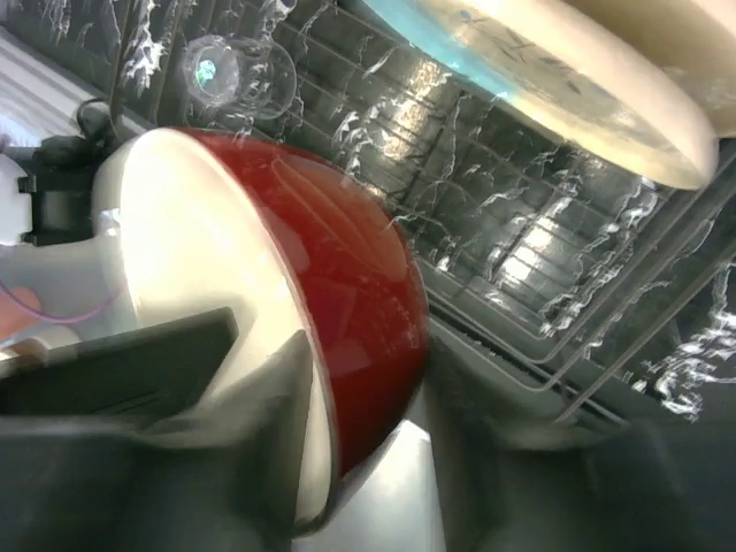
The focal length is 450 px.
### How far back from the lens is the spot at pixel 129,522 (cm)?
4.1

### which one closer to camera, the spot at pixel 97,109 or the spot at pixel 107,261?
spot at pixel 97,109

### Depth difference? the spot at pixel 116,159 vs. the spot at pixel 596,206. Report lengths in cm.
7.2

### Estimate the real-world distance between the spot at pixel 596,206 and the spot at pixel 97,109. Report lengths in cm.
53.1

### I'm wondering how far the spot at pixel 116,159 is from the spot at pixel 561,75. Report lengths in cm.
38.9

